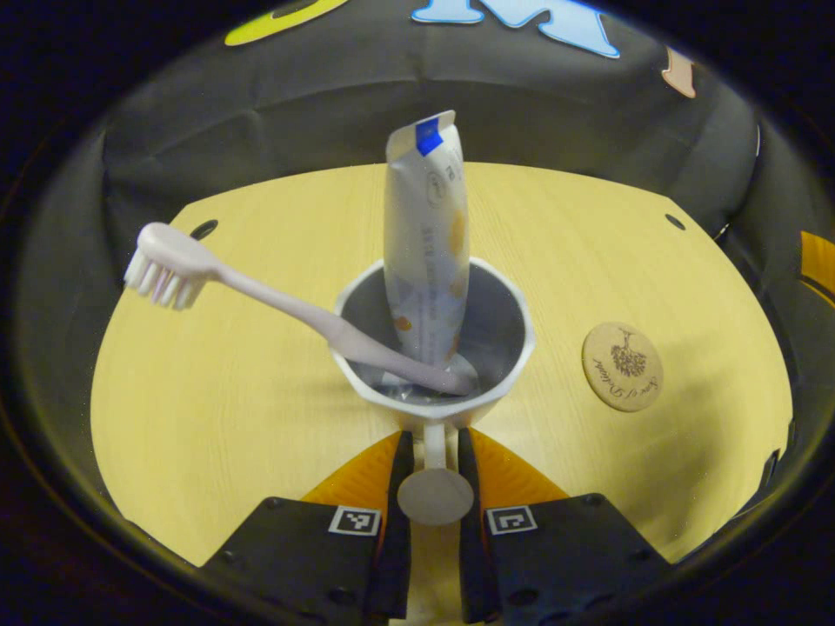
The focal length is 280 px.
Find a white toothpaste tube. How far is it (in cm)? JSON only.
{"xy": [424, 181], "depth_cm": 7.9}
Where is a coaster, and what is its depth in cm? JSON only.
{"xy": [622, 366], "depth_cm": 21.8}
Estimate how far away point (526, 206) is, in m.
0.380
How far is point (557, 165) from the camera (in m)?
0.467
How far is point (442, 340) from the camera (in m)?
0.134
